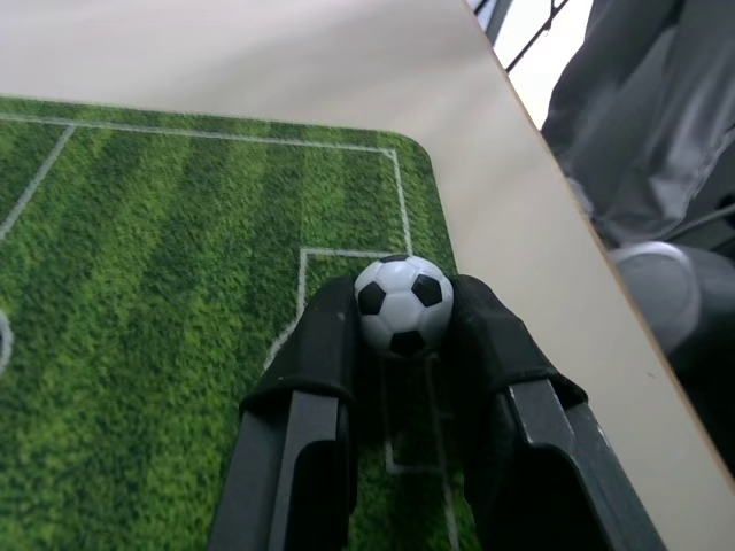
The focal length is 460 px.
Looking through the camera, the soccer ball at x=401, y=304 is about 8.5 centimetres away.
Looking through the camera, the point at x=82, y=426 is about 9.2 centimetres away.
Looking through the camera, the point at x=381, y=253 is about 13.1 centimetres away.
Looking through the camera, the point at x=426, y=155 is about 16.6 centimetres away.
